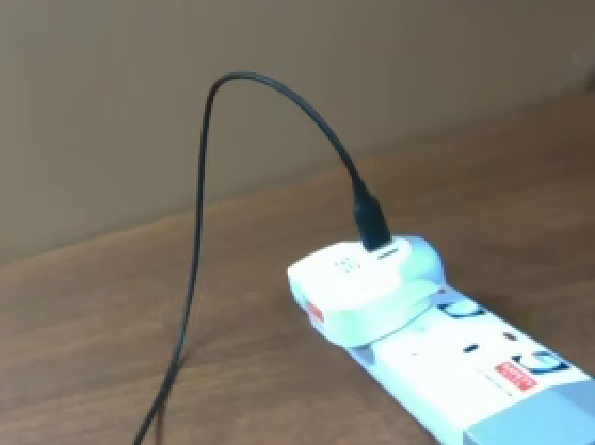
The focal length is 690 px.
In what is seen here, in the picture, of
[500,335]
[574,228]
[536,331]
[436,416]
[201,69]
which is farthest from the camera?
[201,69]

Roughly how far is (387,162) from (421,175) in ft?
0.14

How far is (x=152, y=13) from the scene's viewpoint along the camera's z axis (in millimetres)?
560

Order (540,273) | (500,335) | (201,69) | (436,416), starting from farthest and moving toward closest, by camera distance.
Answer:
(201,69) > (540,273) > (500,335) > (436,416)

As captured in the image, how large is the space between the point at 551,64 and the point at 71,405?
485 mm

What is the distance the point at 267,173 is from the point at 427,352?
32.0 centimetres

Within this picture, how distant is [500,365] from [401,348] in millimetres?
46

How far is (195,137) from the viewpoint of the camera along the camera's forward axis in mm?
613

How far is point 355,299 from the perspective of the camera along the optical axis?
0.36 m

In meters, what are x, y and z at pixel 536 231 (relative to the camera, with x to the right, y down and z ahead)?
(0.145, 0.006, 0.474)

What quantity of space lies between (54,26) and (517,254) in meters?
0.39

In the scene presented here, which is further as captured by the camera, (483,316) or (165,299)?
(165,299)

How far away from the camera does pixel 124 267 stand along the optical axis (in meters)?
0.57

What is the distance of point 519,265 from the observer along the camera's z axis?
445mm

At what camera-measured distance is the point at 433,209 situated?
20.87 inches

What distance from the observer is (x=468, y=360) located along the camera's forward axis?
339mm

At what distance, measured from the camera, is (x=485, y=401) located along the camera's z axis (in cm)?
31.5

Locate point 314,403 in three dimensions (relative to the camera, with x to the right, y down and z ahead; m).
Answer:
(0.007, 0.096, 0.373)

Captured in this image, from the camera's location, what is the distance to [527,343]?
0.35 meters

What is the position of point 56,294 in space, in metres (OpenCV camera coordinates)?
(-0.199, 0.060, 0.548)

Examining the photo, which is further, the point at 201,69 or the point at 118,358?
the point at 201,69

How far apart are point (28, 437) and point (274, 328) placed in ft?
0.55

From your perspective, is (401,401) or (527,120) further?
(527,120)
